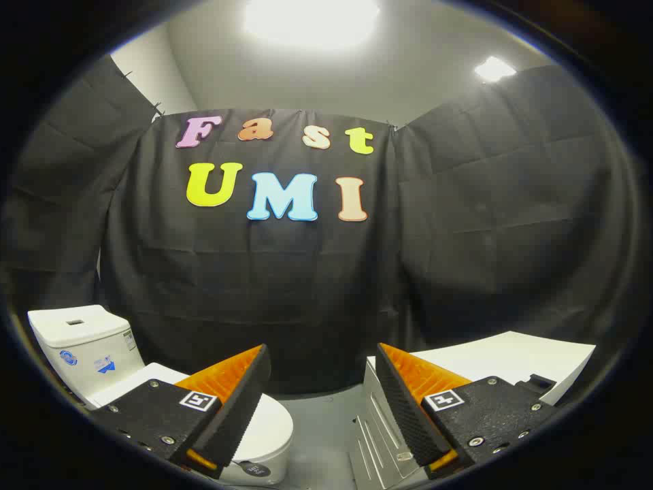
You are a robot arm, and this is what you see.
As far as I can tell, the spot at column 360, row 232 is 116.2 cm from the camera.
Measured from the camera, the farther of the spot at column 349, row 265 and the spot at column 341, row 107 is the spot at column 341, row 107.
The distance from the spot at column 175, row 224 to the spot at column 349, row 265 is 93.5 cm.
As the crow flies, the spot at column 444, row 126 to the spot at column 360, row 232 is 90.2 cm.
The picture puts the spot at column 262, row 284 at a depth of 98.0 cm.
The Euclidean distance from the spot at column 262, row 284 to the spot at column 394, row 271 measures 65.8 cm.
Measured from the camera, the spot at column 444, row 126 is 99.2 cm away.
